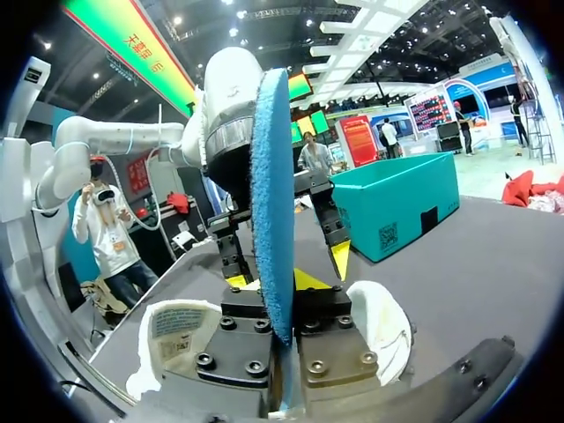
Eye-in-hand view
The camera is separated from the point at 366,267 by 11.6 inches.
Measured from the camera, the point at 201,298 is 14.2 inches away.
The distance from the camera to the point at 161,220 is 67.7 inches.
